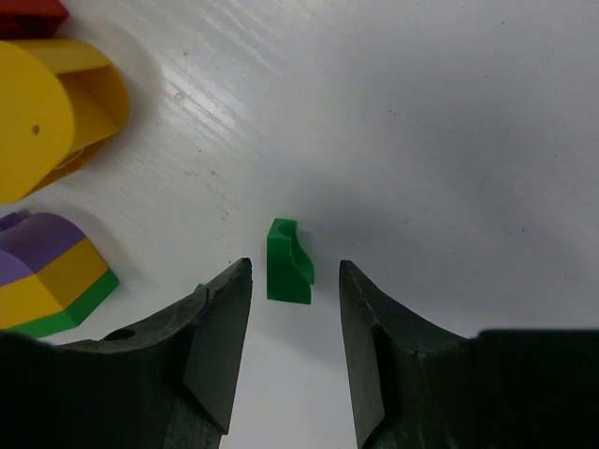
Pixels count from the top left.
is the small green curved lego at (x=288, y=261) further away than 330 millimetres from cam nope
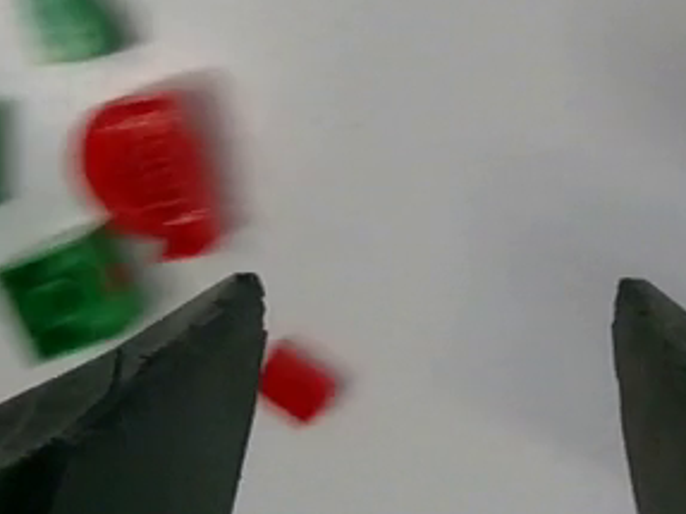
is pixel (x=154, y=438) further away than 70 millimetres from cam yep
